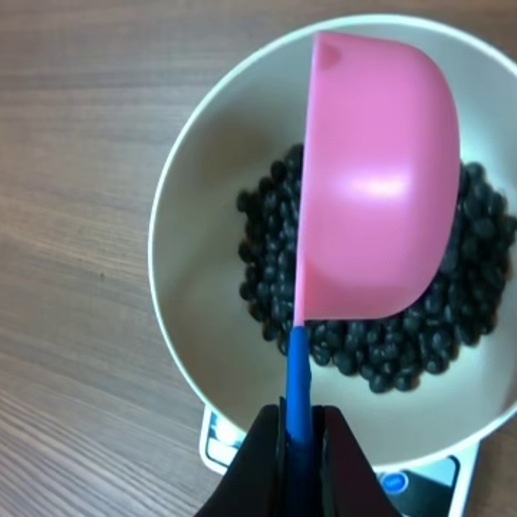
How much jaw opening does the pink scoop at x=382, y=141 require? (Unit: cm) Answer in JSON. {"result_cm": 3.4}
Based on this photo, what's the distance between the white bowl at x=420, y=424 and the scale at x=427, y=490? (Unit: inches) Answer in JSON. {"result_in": 3.0}
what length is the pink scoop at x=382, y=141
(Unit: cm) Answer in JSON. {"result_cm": 6.2}
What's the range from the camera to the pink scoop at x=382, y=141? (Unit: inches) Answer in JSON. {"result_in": 3.7}
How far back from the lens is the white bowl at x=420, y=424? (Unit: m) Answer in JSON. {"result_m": 0.176}
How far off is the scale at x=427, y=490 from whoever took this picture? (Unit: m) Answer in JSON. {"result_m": 0.229}
